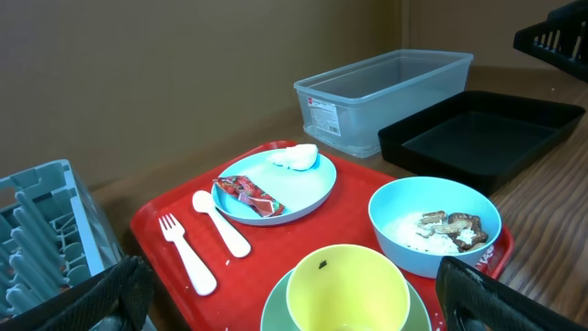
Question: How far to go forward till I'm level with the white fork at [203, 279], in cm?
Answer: roughly 15.9 cm

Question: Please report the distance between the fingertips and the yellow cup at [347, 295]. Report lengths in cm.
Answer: roughly 15.5 cm

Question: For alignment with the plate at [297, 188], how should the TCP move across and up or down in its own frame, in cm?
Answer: 0.4 cm right, 15.1 cm down

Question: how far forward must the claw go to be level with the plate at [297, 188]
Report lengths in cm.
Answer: roughly 31.2 cm

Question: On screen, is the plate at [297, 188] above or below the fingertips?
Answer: above

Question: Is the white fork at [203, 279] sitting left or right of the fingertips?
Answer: left

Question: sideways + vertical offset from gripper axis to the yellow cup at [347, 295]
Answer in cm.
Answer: 4.2 cm right, 11.8 cm down

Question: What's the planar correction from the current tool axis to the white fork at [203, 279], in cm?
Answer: 9.6 cm left, 17.4 cm down

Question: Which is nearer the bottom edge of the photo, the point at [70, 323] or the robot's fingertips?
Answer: the point at [70, 323]

